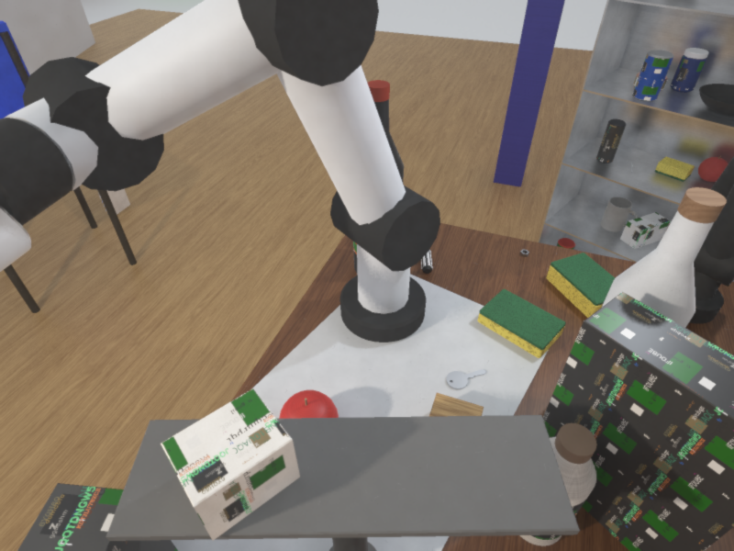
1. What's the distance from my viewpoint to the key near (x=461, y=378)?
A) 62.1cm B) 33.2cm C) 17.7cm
A) 62.1cm
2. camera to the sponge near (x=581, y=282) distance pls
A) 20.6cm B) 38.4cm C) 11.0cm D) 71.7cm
D) 71.7cm
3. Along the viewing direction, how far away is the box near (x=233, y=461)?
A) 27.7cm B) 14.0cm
A) 27.7cm
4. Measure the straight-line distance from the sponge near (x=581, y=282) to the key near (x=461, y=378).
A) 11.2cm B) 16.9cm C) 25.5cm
C) 25.5cm
